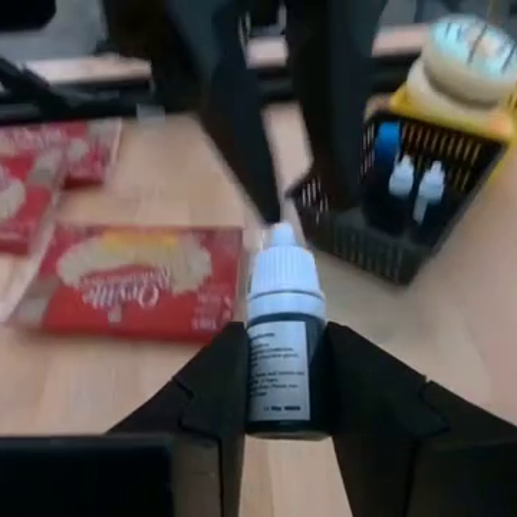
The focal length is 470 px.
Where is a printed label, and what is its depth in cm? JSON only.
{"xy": [280, 397], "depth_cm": 8.7}
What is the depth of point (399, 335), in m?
0.305
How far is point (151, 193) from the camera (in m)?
0.430
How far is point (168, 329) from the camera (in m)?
0.307
